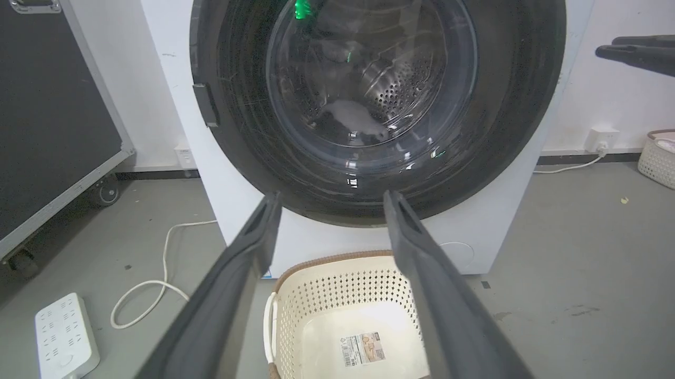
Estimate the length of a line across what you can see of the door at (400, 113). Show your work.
True span ~ 48.1 cm
Opposite edges: (202, 113), (544, 113)
Span in pixels = 544 - 202 = 342 px
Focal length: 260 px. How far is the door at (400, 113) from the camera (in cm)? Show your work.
Distance = focal length * true span / span in pixels = 260 * 48.1 / 342 = 36.6 cm
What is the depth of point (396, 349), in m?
0.51
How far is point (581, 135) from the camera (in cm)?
98.4
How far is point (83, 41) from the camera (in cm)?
82.5
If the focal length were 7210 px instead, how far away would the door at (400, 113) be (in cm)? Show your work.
Distance = focal length * true span / span in pixels = 7210 * 48.1 / 342 = 1014.0 cm
